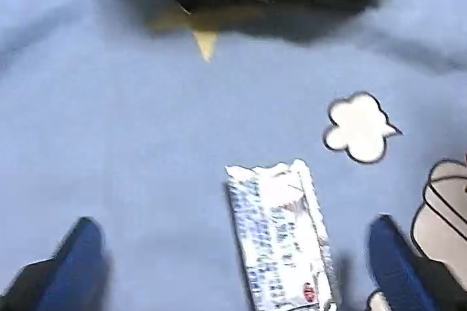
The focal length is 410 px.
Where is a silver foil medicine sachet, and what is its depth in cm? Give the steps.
Pixel: (279, 223)
Endpoints: (240, 251), (325, 231)
Size in the image = √((325 − 240)² + (251 − 231)²) = 87 px
True size ≈ 3.0 cm
Distance from the camera = focal length × true size / size in the image = 410 × 3.0 / 87 = 14.1 cm
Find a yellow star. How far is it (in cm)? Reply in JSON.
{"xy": [205, 22], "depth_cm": 18.3}
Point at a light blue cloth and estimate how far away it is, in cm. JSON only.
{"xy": [50, 106], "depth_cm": 15.8}
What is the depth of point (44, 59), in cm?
16.7
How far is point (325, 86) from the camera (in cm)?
17.3
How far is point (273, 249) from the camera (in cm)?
13.1
